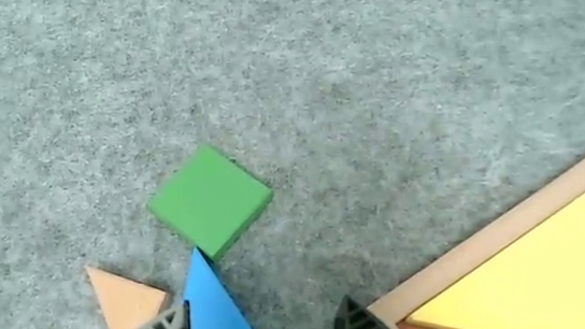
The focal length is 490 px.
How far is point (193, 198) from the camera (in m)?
0.172
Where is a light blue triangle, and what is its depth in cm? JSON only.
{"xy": [215, 313], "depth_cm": 15.8}
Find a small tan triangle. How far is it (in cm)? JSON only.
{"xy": [123, 301], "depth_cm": 16.2}
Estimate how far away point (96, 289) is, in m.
0.166
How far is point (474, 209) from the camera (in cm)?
17.1
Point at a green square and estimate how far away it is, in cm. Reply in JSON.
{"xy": [211, 200], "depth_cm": 17.1}
